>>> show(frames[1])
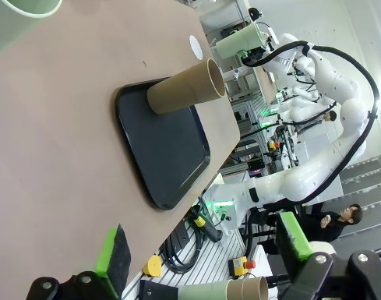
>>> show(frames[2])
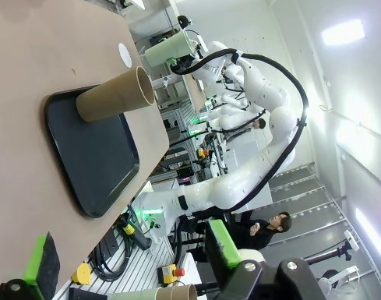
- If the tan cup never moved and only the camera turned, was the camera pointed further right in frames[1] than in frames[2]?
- No.
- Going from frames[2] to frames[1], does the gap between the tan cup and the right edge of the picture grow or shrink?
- Shrink.
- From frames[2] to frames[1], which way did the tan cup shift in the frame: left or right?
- Right.
